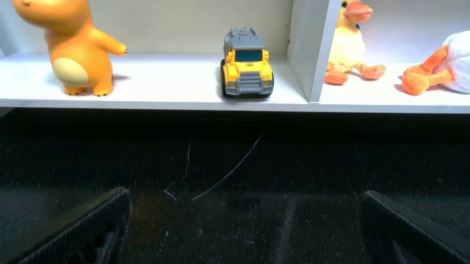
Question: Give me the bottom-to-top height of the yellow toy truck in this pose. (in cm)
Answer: around 7.0 centimetres

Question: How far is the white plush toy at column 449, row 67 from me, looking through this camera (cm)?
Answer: around 30.2 centimetres

